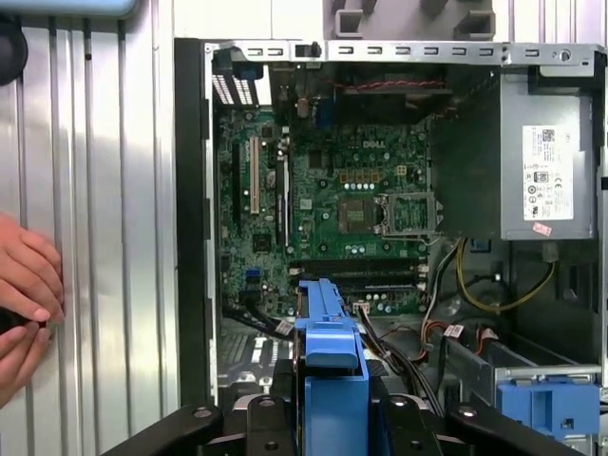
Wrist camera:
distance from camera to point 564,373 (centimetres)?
around 30.3 cm
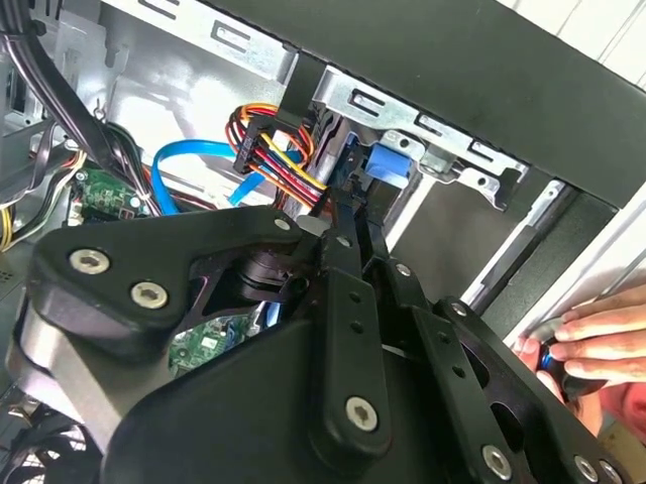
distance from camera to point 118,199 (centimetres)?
around 31.0 cm
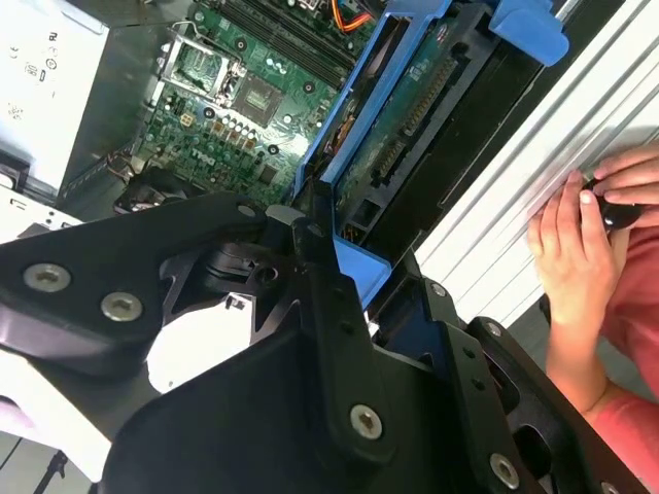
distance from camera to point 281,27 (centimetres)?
around 37.3 cm
